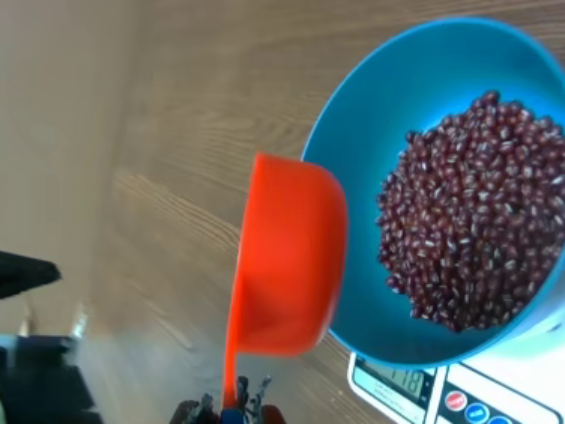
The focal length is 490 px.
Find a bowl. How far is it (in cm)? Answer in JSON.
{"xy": [457, 57], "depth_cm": 24.9}
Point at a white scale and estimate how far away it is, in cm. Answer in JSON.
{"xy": [498, 409], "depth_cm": 26.8}
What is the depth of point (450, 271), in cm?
26.4
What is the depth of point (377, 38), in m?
0.405
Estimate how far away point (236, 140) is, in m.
0.579
